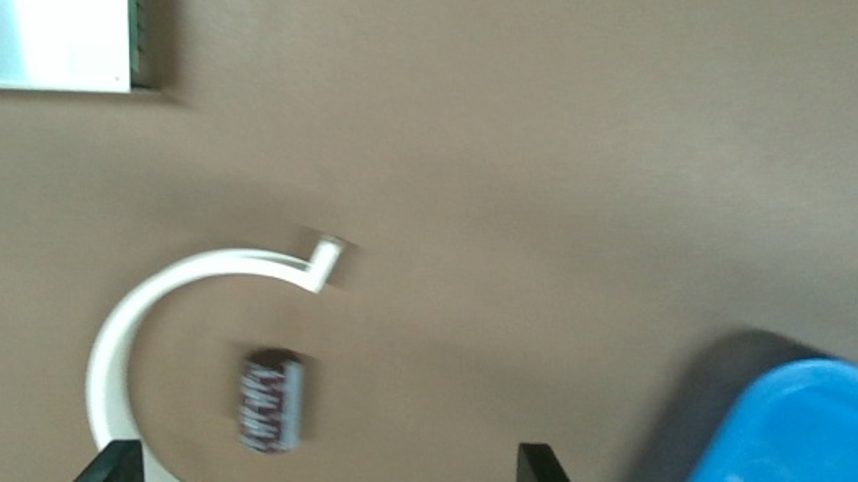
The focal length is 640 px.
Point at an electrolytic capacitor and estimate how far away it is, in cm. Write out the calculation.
Pixel: (272, 399)
Edge pixels: (272, 350), (272, 453)
Apparent size = 453 - 350 = 103 px
Real size ≈ 5.2 cm
Distance from the camera = focal length · real size / apparent size = 640 · 5.2 / 103 = 32.3 cm
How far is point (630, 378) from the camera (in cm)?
33.1
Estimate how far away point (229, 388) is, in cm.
34.8
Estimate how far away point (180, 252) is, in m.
0.33
